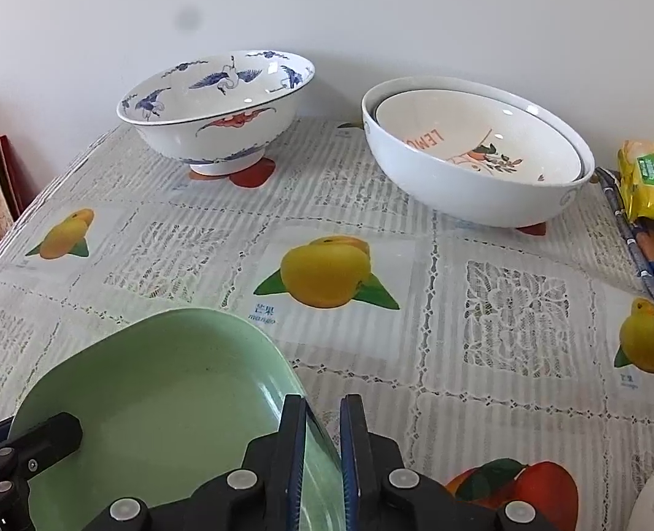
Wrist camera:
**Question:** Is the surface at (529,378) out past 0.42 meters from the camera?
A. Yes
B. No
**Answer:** B

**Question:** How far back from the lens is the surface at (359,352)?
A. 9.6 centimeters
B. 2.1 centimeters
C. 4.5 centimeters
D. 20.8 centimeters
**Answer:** D

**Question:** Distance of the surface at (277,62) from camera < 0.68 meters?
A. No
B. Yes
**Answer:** B

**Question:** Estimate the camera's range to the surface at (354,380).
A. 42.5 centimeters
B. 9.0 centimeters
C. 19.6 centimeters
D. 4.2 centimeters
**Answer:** C

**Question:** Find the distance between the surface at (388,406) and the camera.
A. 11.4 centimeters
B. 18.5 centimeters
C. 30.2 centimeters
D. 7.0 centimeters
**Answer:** B

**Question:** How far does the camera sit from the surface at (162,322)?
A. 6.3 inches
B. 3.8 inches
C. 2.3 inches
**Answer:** A

